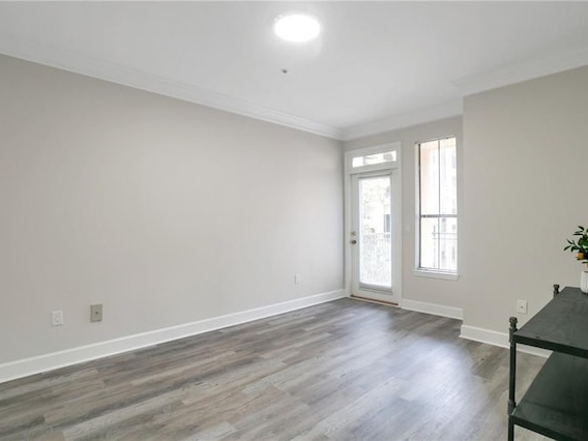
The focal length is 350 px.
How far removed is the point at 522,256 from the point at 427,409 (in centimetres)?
187

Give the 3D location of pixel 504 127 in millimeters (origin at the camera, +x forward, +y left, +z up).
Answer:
(3332, -2062, 906)

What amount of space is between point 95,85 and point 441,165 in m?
4.00

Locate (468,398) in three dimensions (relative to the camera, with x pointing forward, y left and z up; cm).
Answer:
(237, -121, -123)

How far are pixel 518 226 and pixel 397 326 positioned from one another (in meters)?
1.67

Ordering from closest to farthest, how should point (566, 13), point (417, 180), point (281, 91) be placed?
point (566, 13)
point (281, 91)
point (417, 180)

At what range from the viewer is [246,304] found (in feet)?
14.1

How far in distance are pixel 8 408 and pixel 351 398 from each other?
2.32 metres

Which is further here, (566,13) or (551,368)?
(566,13)

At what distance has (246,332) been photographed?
3852 mm

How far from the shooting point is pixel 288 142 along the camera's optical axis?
4816 millimetres

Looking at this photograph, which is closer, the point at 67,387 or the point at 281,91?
the point at 67,387

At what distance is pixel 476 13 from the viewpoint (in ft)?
7.86

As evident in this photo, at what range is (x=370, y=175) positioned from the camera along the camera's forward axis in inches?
208

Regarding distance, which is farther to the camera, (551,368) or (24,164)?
(24,164)

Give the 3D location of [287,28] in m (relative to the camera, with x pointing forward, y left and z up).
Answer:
(2.59, 0.05, 1.44)

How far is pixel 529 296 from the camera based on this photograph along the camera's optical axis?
3191mm

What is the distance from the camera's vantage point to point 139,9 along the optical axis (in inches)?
94.7

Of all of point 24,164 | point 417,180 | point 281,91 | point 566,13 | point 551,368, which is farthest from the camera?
point 417,180

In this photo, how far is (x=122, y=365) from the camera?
3.01 meters

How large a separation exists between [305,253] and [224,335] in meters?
1.74

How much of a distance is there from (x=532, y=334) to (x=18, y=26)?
384 cm

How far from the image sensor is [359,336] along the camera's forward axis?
3.64m
